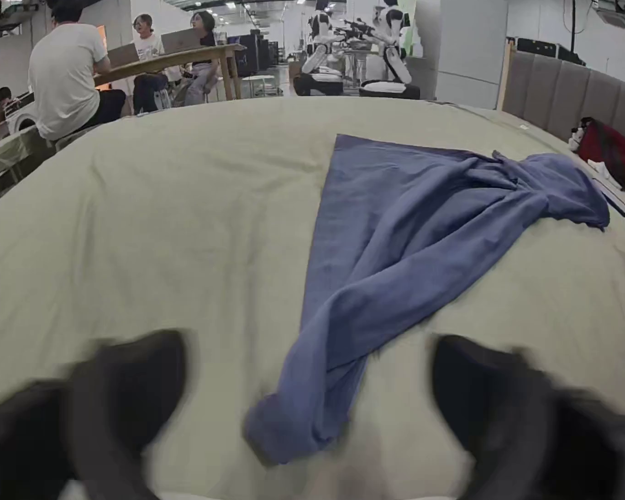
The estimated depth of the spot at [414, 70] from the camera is 289.7 centimetres.
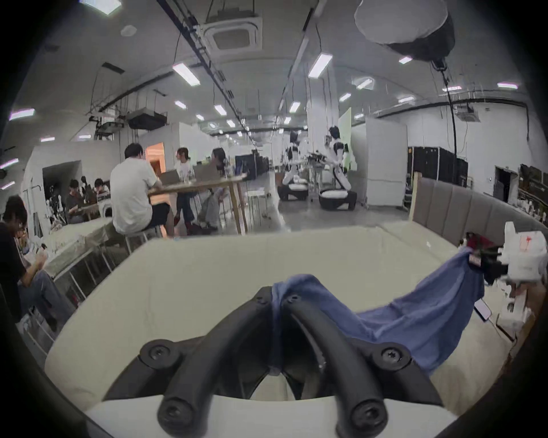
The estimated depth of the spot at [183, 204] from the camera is 226.2 centimetres.
